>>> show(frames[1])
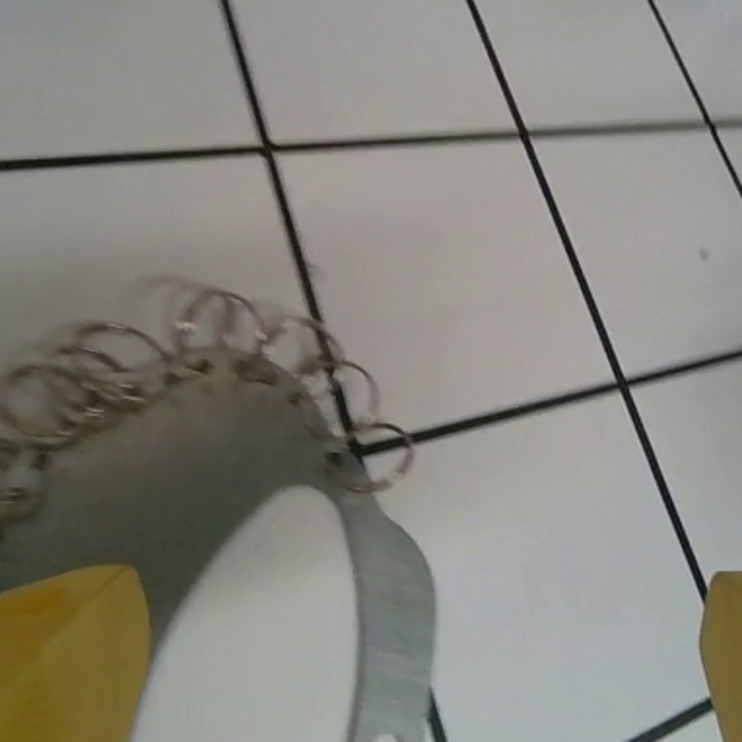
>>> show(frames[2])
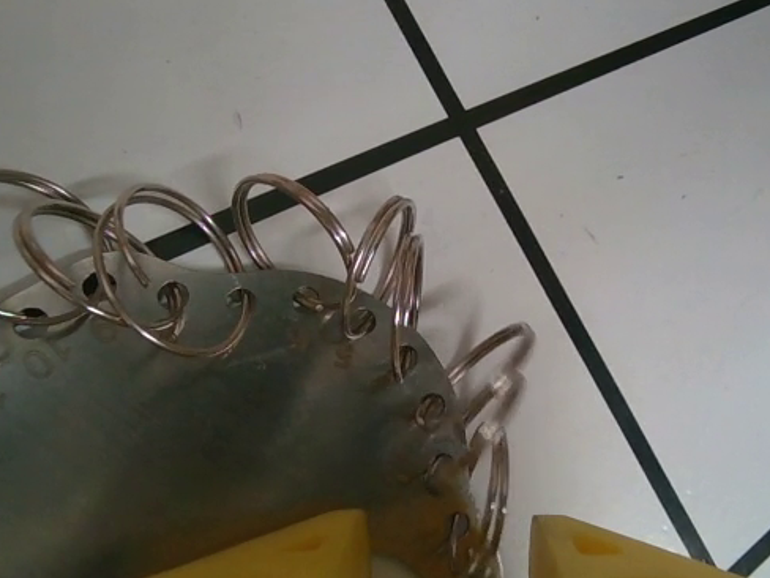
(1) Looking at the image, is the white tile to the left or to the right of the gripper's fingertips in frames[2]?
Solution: Right
